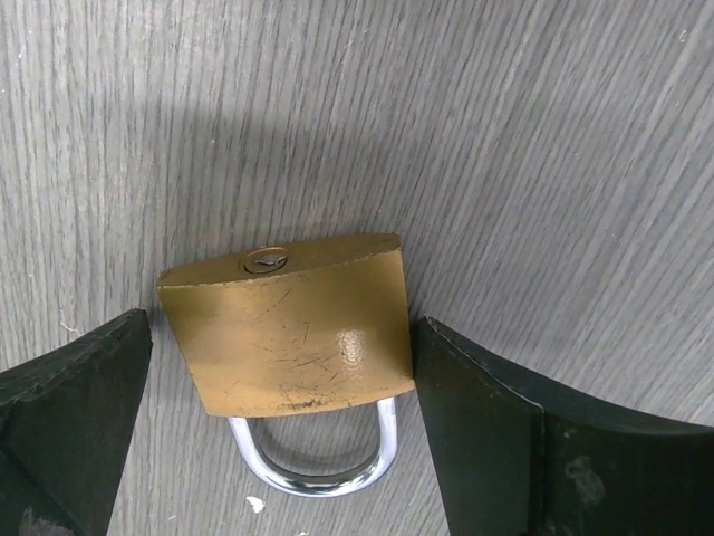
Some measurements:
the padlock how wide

Approx. 2.5 in.

